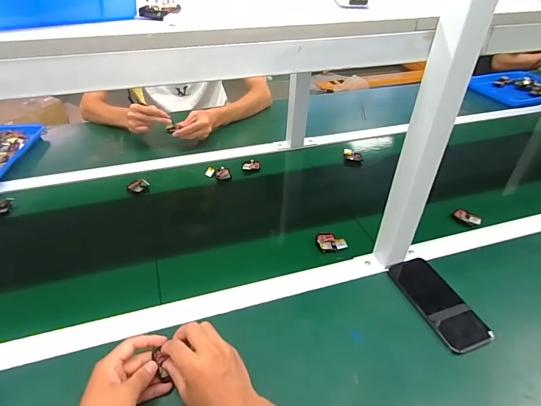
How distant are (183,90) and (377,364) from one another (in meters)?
0.961

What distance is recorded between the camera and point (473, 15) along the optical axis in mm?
385

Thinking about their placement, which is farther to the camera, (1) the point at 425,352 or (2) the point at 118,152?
(2) the point at 118,152

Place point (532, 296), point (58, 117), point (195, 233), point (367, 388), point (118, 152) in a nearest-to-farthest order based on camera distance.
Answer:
point (367, 388) → point (532, 296) → point (118, 152) → point (195, 233) → point (58, 117)

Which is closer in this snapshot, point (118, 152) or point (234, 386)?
point (234, 386)

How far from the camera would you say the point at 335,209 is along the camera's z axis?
0.997 m

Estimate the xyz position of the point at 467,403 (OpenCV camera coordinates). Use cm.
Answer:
(24.7, 25.0, 49.4)

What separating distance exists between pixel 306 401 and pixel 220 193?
0.901 meters

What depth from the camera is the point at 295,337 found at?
1.785ft

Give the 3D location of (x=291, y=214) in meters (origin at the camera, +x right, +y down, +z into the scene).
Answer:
(0.058, 0.027, 1.064)

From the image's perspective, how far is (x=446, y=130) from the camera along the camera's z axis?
1.587 feet

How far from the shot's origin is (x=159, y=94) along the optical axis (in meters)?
1.130

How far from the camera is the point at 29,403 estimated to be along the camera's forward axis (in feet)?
1.543

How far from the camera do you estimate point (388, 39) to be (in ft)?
1.379

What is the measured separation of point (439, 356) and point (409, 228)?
0.184 meters

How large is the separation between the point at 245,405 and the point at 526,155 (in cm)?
131.3

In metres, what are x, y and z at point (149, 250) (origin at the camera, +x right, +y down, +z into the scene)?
(-0.437, 0.161, 1.261)

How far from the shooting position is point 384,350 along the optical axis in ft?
1.746

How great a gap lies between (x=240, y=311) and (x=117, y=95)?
100.0cm

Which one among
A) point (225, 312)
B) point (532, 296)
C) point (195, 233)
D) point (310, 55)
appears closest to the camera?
point (310, 55)

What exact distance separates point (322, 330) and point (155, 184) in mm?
715

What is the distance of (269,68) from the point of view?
394 mm
